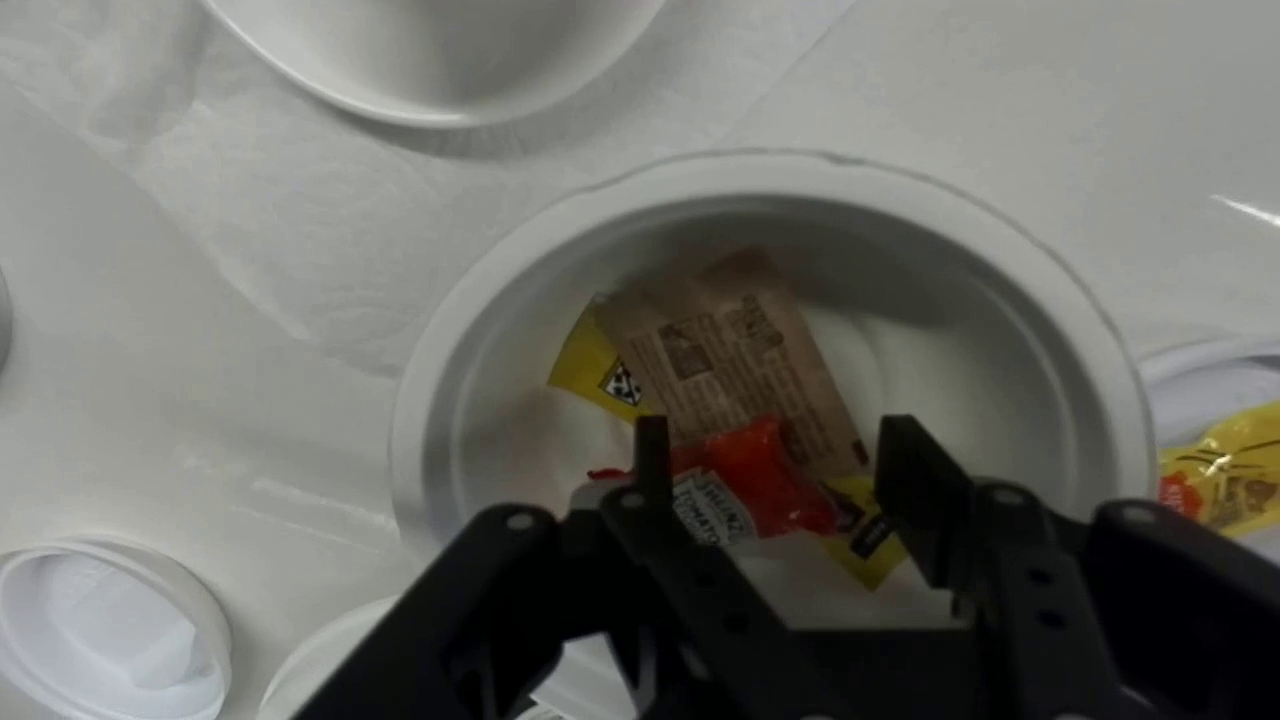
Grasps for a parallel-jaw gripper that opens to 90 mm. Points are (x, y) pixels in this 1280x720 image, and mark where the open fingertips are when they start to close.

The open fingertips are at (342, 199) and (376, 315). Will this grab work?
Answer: No

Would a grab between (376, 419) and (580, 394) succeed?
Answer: Yes

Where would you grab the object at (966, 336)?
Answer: [[703, 97], [719, 255]]

